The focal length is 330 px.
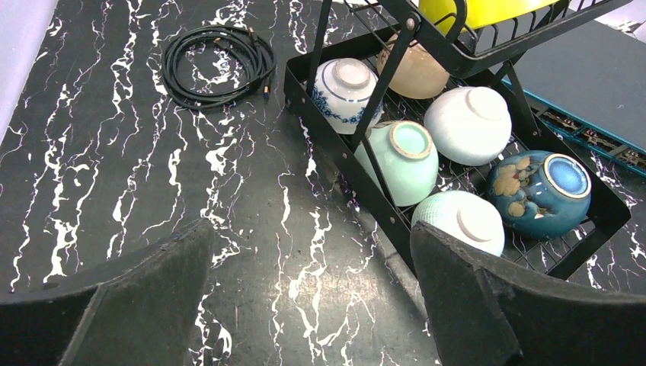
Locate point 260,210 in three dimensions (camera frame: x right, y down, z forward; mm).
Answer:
(-71, 30, 413)

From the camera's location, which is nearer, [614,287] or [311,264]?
[311,264]

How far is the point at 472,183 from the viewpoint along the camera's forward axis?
1.574 ft

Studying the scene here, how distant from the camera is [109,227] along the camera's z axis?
1.231 feet

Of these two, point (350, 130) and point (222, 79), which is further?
point (222, 79)

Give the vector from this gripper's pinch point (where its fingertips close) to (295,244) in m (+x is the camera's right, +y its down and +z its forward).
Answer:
(-0.023, 0.053, 0.251)

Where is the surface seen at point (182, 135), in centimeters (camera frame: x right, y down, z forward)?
(-18.1, -6.8, 44.2)

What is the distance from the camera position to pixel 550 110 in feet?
1.729

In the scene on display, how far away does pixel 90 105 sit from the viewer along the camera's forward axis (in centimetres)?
44.0

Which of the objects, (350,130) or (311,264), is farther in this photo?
(350,130)

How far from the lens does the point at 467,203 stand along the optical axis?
371 millimetres

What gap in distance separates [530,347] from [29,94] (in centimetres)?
58.4

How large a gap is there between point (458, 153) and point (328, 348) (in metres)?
0.295

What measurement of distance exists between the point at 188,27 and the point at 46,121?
0.820 ft

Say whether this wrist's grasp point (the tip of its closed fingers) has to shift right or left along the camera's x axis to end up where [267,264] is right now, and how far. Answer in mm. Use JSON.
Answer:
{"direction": "left", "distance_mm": 56}

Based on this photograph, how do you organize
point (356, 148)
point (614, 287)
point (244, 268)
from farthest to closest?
1. point (614, 287)
2. point (356, 148)
3. point (244, 268)

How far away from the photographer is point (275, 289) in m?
0.374

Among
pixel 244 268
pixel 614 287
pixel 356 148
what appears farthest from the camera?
pixel 614 287

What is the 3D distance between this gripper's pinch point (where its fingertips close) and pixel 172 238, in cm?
5.9

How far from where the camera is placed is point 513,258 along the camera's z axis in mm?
437

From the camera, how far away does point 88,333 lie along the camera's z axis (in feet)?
0.221

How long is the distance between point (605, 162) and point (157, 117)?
2.305 ft

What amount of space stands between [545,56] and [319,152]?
0.448 m

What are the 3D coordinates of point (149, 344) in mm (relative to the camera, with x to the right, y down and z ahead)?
(-47, 45, 92)

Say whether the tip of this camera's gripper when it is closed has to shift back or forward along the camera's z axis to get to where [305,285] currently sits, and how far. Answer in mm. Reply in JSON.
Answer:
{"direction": "forward", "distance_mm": 231}

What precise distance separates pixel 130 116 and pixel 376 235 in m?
0.365

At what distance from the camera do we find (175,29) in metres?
0.525
